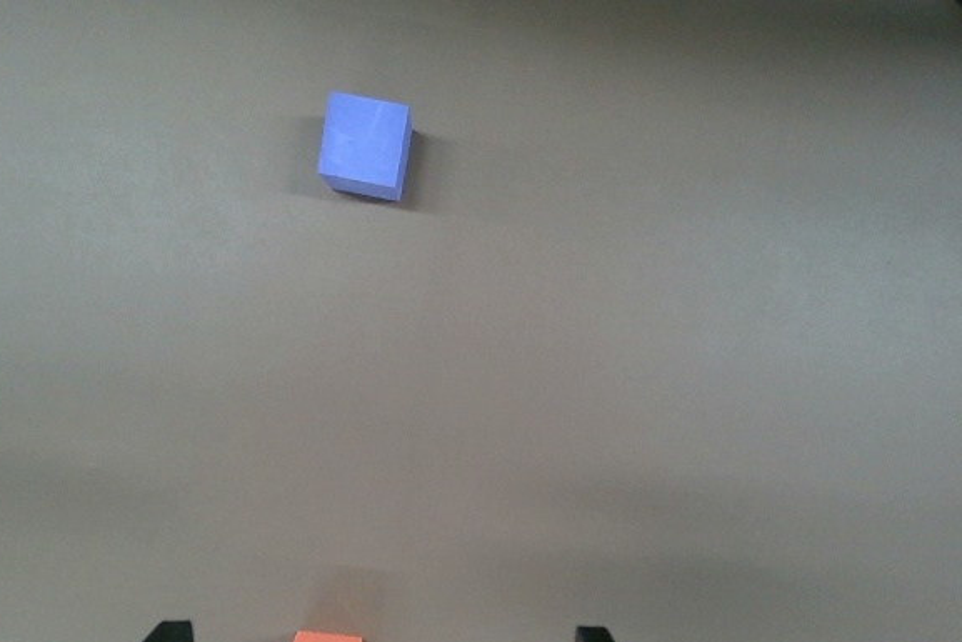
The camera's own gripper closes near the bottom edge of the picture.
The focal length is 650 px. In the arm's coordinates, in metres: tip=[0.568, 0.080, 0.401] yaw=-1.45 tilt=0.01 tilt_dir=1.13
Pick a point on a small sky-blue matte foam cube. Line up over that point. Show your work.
Small sky-blue matte foam cube: at (367, 134)
Going straight down, the gripper lands at: (420, 420)
Error right in the picture ≈ -0.035 m
Error up in the picture ≈ 0.222 m
Picture right, in the arm's axes = (cos(yaw), sin(yaw)) = (cos(-1.45), sin(-1.45)) = (0.121, -0.993)
Picture up, in the arm's axes = (-sin(yaw), cos(yaw)) = (0.993, 0.121)
Move = error right * picture right + error up * picture up = -0.035 * (0.121, -0.993) + 0.222 * (0.993, 0.121) = (0.216, 0.062) m
New position = tip + move = (0.568, 0.080) + (0.216, 0.062) = (0.784, 0.142) m
Distance to move = sqrt(0.216^2 + 0.062^2) = 0.225 m
Already lined up (within 0.02 m)? 0.225 >= 0.02, so no
